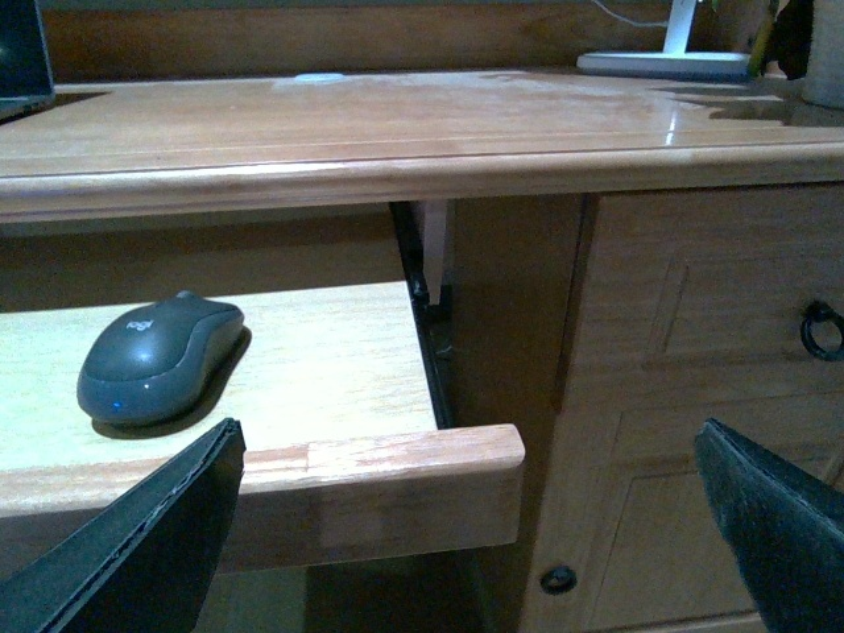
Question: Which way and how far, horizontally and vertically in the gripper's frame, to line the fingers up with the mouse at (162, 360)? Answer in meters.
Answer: Shift 0.118 m to the left and 0.055 m down.

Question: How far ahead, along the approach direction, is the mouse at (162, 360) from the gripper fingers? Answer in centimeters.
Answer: 10.7 cm or so.

